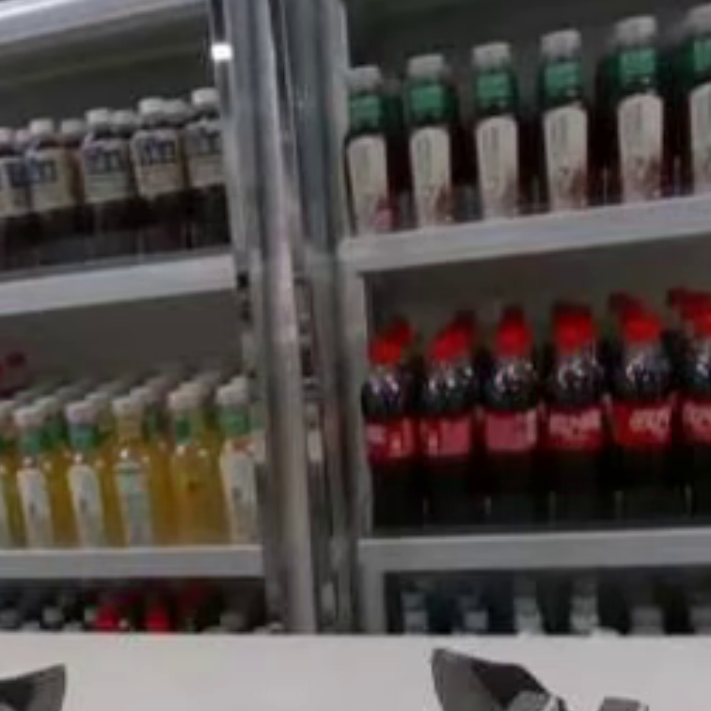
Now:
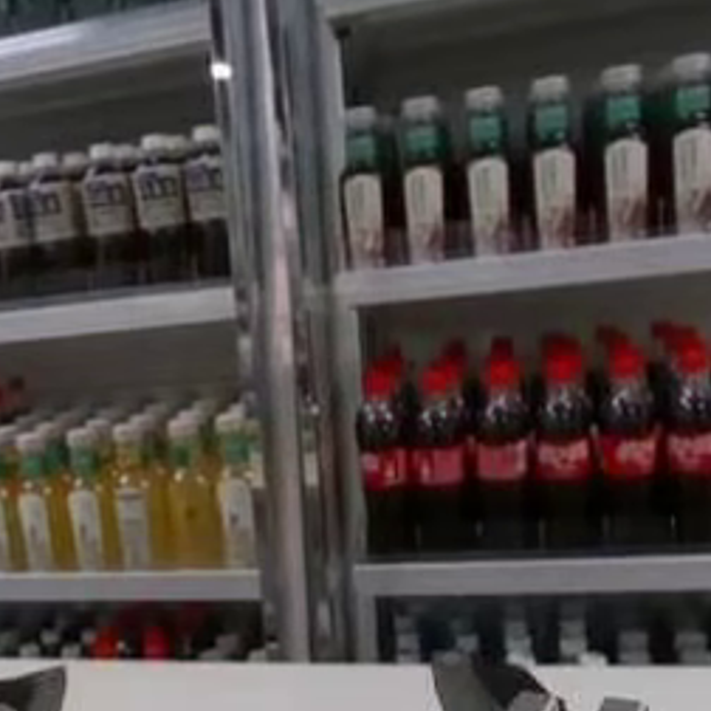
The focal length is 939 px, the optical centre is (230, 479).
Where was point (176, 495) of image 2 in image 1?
[177, 469]
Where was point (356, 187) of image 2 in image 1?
[361, 150]
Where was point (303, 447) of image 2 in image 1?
[307, 421]
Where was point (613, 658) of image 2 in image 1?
[626, 633]
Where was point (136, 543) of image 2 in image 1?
[138, 518]
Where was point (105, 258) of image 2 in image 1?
[103, 226]
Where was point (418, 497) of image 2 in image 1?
[425, 470]
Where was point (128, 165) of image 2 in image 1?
[126, 130]
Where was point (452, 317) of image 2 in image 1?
[460, 283]
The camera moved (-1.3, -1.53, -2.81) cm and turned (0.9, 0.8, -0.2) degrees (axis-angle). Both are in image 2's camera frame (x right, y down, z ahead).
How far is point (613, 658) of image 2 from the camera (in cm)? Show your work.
Same point in image 1: (626, 633)
Lens distortion: small
With the camera's turn undone = (626, 633) rotated by (-0.9, -0.8, 0.2) degrees = (611, 649)
Parallax in y = 649 - 658 = -9 px, too small to triangulate
Estimated depth ≈ 120.3 cm
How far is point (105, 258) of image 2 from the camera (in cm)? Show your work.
Same point in image 1: (103, 226)
Lens distortion: small
With the camera's turn undone = (103, 226) rotated by (-0.9, -0.8, 0.2) degrees = (91, 241)
Parallax in y = 241 - 258 = -17 px
Pixels from centre = 241 - 479 = -238 px
Depth = (focal length * move down - pixels from centre * move ahead) / parallax = (939 * (-1.53) - (-238) * (-2.81)) / (-17) = (-1436.67 - 668.78) / (-17) = -2105.45 / (-17) = 123.8 cm
